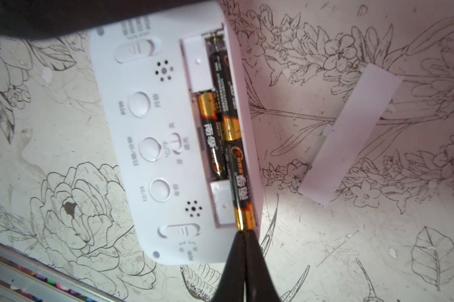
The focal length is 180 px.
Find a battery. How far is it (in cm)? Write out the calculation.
Pixel: (207, 100)
Edge pixels: (205, 92), (222, 178)
Apparent span = sqrt((222 - 205)**2 + (178 - 92)**2) = 88 px
True span ~ 4.3 cm
Distance from the camera = focal length * true span / apparent span = 180 * 4.3 / 88 = 8.8 cm
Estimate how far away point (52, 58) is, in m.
0.149
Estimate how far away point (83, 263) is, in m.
0.179
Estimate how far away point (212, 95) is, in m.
0.091
